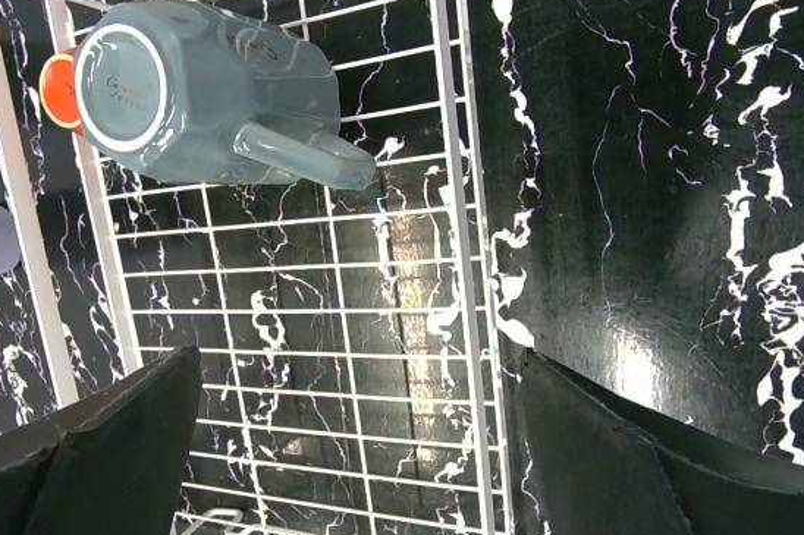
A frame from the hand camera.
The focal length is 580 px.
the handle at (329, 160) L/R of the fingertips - left
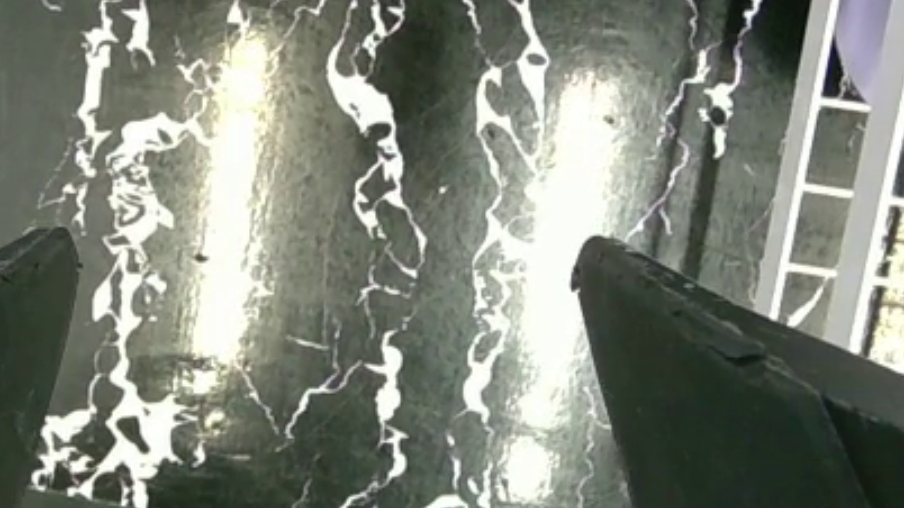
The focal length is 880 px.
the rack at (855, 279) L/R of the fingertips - right
